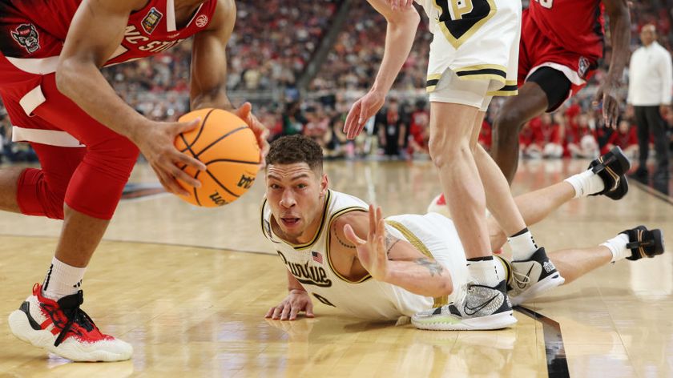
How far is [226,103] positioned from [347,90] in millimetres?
18108

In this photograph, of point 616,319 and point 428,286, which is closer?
point 428,286

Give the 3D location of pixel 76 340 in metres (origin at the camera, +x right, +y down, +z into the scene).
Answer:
(-1.01, 0.59, 3.16)

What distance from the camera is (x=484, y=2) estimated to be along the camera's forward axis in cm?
368

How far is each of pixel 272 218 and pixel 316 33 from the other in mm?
24724

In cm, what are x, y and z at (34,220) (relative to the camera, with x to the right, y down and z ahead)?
(-296, 31, 798)

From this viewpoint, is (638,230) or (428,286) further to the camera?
(638,230)

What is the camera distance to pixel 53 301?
3.22 metres

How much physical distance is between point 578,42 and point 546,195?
1.07 m

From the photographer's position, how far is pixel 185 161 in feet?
8.24

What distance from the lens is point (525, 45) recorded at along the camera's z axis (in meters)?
5.32

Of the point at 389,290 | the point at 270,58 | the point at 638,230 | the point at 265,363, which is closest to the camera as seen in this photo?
the point at 265,363

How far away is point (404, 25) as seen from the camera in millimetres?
4117

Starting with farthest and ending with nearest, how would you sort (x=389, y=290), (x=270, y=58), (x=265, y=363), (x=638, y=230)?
(x=270, y=58) > (x=638, y=230) > (x=389, y=290) > (x=265, y=363)

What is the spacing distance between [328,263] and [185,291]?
1.31 m

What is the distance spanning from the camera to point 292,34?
91.6ft

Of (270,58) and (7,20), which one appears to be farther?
(270,58)

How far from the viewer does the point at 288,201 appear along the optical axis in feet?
11.0

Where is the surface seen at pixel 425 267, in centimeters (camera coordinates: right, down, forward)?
(35, 31, 321)

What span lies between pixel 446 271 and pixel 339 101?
1684 cm

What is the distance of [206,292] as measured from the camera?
4496mm

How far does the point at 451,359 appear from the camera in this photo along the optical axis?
10.2ft

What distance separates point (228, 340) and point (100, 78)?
1275mm
